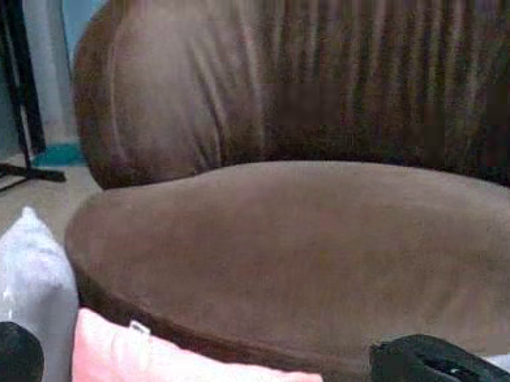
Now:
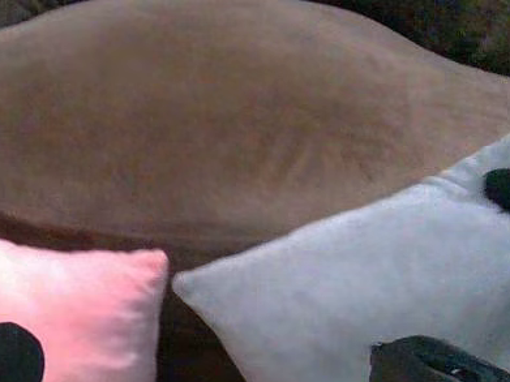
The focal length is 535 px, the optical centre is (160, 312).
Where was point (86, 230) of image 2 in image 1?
[243, 343]
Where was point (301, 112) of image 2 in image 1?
[456, 261]
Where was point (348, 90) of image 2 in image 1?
[503, 246]
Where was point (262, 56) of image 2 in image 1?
[416, 212]
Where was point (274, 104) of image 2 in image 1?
[428, 252]
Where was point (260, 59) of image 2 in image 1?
[413, 214]
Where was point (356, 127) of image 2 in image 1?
out of view
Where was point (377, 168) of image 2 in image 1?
out of view
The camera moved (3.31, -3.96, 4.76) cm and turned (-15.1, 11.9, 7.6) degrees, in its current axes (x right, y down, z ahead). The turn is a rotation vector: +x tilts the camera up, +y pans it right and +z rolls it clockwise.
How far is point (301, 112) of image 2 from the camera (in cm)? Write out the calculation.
Match in image 1: (456, 261)
Lens distortion: small
With the camera's turn undone = (456, 261) rotated by (15.1, -11.9, -7.6) degrees = (320, 91)
Parallax in y = 91 - 112 = -21 px
Pixels from centre = 91 - 312 = -221 px
Depth = (focal length × move down - pixels from centre × move ahead) / parallax = (535 × (-3.96) - (-221) × 4.76) / (-21) = (-2118.6 - (-1051.96)) / (-21) = -1066.64 / (-21) = 50.8 cm
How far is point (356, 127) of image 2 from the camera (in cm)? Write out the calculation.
Match in image 1: out of view, so can't triangulate
Depth by eye ≈ 49.4 cm
